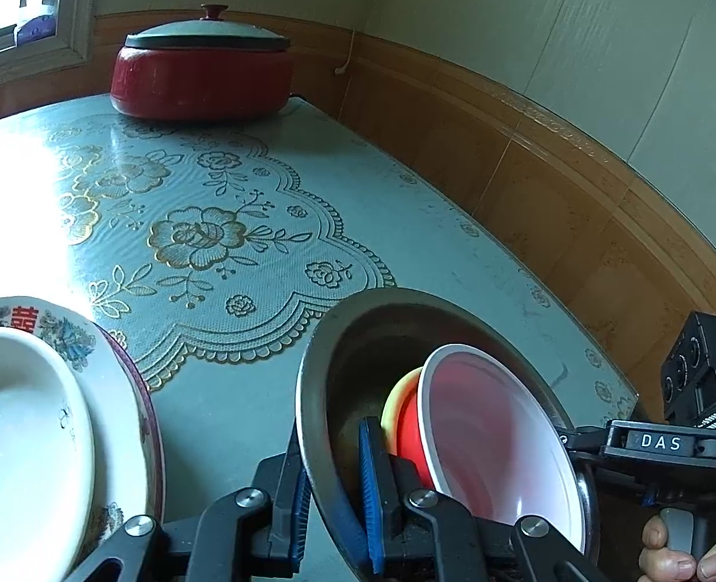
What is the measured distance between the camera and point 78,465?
10.2 centimetres

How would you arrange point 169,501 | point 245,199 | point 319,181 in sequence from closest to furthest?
point 169,501, point 245,199, point 319,181

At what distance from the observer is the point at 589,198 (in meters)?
0.863

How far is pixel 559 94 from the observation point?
0.845 meters

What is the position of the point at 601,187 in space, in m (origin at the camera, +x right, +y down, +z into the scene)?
(0.683, -0.311, 0.823)

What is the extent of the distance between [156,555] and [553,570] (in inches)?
3.32

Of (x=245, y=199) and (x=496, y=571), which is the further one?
(x=245, y=199)

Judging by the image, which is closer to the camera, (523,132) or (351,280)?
(351,280)

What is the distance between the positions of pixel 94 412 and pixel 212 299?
0.130 metres

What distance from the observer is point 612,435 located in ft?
0.425

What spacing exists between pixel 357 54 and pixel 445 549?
177.3cm

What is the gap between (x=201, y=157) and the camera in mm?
402

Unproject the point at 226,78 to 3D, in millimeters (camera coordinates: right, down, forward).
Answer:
(-187, -321, 446)

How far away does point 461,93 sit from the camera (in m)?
1.105

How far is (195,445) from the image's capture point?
0.541 feet

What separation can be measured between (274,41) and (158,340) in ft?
1.685

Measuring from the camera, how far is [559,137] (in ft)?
2.912

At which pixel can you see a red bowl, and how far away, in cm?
(410, 433), 11.1 cm
